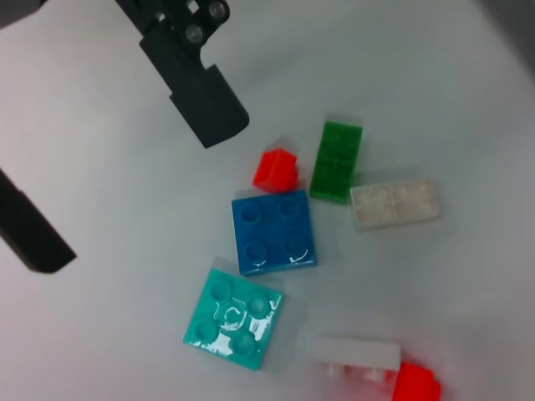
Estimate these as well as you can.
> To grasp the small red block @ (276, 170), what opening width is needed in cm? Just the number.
1.8
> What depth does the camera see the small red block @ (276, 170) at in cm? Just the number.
20.6
